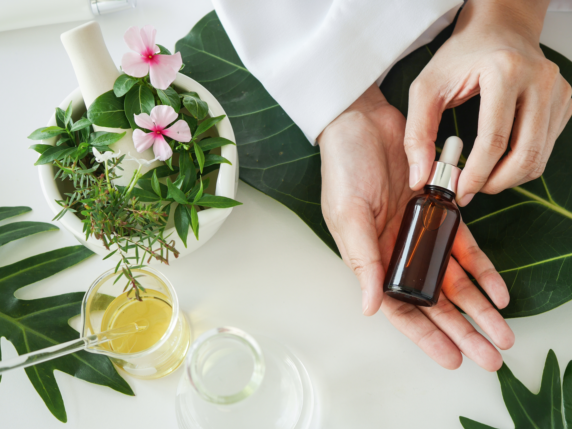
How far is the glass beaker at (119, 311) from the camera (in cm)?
67.6
